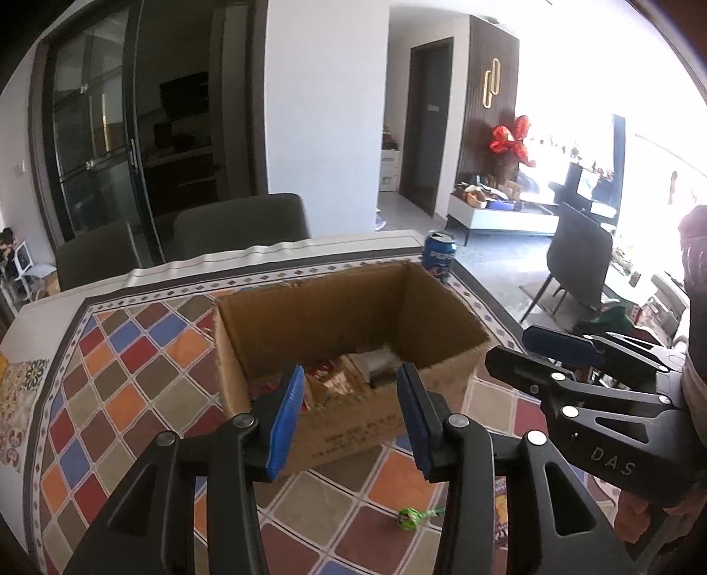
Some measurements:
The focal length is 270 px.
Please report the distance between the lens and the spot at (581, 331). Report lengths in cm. 50.9 centimeters
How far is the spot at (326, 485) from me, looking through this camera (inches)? 9.7 inches
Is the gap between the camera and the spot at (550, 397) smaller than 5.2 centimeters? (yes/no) no
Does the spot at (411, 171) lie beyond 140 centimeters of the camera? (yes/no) yes
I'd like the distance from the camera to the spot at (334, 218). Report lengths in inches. 58.1 inches
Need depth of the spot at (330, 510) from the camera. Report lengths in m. 0.224 meters
